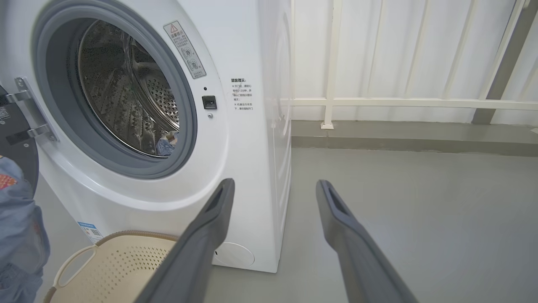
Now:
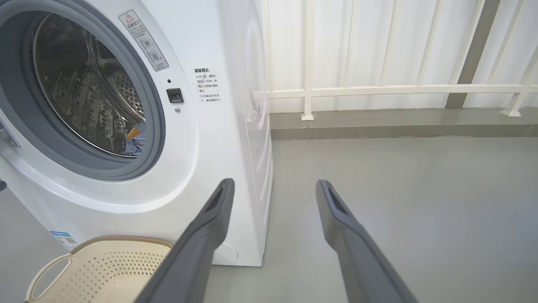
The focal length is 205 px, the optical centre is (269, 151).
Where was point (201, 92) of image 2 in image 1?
[235, 101]
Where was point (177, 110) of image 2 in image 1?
[210, 116]
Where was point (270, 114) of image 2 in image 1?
[291, 121]
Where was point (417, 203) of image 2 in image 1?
[440, 221]
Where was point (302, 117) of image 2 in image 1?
[322, 125]
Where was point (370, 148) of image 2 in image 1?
[390, 161]
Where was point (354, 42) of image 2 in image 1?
[378, 53]
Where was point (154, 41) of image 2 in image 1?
[195, 50]
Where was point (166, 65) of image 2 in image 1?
[204, 74]
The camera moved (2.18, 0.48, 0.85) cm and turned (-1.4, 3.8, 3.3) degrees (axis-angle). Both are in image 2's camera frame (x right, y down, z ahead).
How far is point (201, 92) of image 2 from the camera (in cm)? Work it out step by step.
Same point in image 1: (235, 101)
Lens distortion: small
With the camera's turn undone = (235, 101) rotated by (1.4, -3.8, -3.3) degrees = (218, 97)
Parallax in x = 218 − 201 = 17 px
Pixels from centre = 218 − 269 = -51 px
Depth = (focal length × move right − pixels from centre × move ahead) ÷ parallax = (205 × 2.18 − (-51) × 0.85) ÷ 17 = (446.9 − (-43.35)) ÷ 17 = 490.25 ÷ 17 = 28.8 cm
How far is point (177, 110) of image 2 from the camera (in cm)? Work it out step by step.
Same point in image 1: (210, 116)
Lens distortion: small
With the camera's turn undone = (210, 116) rotated by (1.4, -3.8, -3.3) degrees = (193, 114)
Parallax in x = 193 − 177 = 16 px
Pixels from centre = 193 − 269 = -76 px
Depth = (focal length × move right − pixels from centre × move ahead) ÷ parallax = (205 × 2.18 − (-76) × 0.85) ÷ 16 = (446.9 − (-64.6)) ÷ 16 = 511.5 ÷ 16 = 32.0 cm
